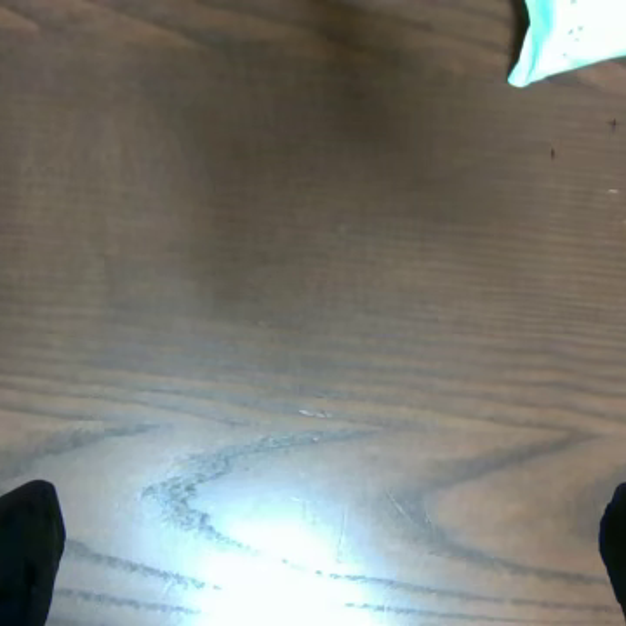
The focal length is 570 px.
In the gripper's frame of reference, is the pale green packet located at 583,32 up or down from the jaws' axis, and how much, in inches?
The up/down offset of the pale green packet located at 583,32 from the tool axis, in gripper coordinates, is 3.0in up.
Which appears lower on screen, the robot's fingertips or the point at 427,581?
The point at 427,581 is lower in the 2D image.
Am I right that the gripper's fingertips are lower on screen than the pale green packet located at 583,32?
Yes.
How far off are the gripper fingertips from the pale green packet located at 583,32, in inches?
About 11.6in from the pale green packet located at 583,32.
